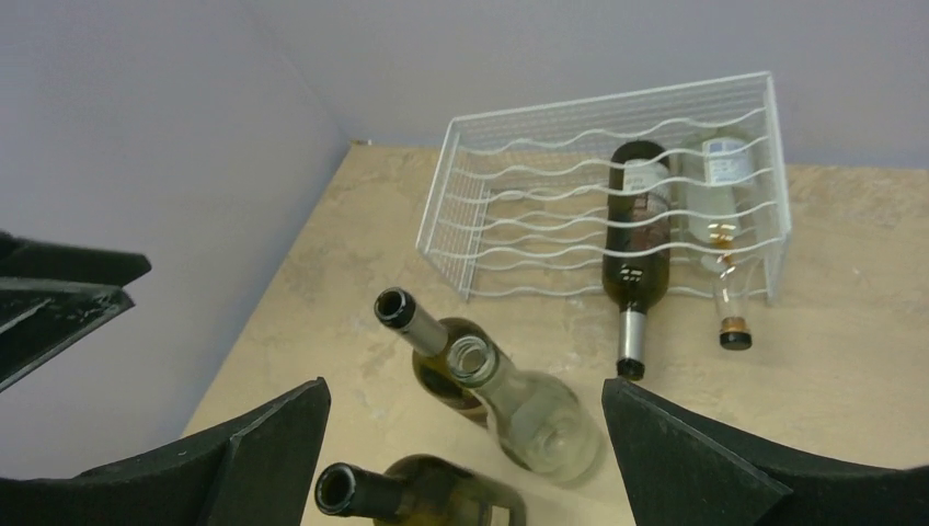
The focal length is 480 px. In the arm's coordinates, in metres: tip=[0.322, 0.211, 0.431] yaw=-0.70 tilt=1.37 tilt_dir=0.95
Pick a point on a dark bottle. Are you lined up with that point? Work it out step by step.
Dark bottle: pixel (431, 333)
Spot straight below the gripper: below the image
Error right in the image ≈ -0.093 m
Error up in the image ≈ 0.114 m
Image right, in the arm's axes = (cos(yaw), sin(yaw)) = (cos(-0.70), sin(-0.70)) = (0.765, -0.644)
Image up, in the arm's axes = (-sin(yaw), cos(yaw)) = (0.644, 0.765)
Move = error right × image right + error up × image up = -0.093 × (0.765, -0.644) + 0.114 × (0.644, 0.765) = (0.002, 0.147) m
Goal = tip + move = (0.322, 0.211) + (0.002, 0.147) = (0.324, 0.358) m
Distance to move = √(0.002² + 0.147²) = 0.147 m
Lined up (within 0.02 m)? 0.147 ≥ 0.02, so no
